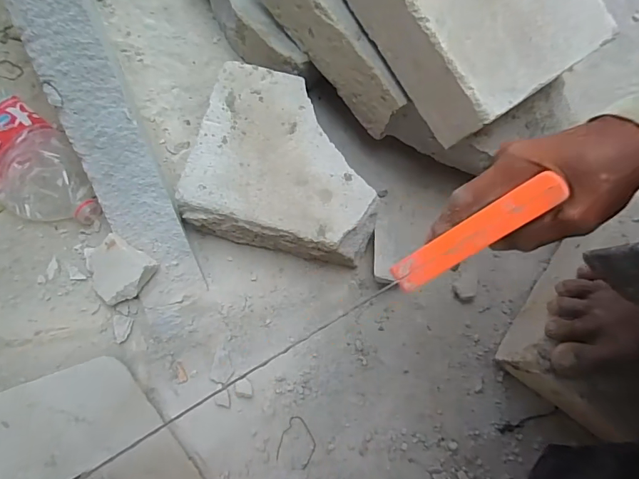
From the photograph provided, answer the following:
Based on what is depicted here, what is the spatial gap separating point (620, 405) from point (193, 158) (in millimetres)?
504

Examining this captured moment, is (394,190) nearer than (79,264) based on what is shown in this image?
No

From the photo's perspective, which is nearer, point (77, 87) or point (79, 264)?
point (77, 87)

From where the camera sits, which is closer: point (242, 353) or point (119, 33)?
point (242, 353)

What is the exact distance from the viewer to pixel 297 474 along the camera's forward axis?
0.455 m

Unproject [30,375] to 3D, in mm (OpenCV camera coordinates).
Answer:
(-322, 151, 445)

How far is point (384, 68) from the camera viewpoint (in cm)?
46.2

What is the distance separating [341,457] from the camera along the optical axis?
46.7cm

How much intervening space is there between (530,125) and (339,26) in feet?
0.813

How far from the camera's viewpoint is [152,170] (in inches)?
18.22

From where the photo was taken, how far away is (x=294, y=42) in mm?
529

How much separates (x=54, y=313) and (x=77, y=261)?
2.53 inches

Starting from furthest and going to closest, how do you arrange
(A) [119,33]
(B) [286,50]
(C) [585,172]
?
1. (A) [119,33]
2. (B) [286,50]
3. (C) [585,172]

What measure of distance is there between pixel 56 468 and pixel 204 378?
18.1 cm

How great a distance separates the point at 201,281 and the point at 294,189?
0.503 ft

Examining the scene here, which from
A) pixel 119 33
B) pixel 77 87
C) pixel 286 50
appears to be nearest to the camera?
pixel 77 87

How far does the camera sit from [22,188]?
487mm

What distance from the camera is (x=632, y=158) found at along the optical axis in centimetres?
27.4

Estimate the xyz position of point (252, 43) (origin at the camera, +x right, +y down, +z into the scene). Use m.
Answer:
(-0.092, -0.262, 0.562)

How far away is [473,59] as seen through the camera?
0.399 meters

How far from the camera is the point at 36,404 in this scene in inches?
12.90

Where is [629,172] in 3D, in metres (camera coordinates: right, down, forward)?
(0.186, -0.040, 0.274)

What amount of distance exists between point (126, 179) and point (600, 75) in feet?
2.329
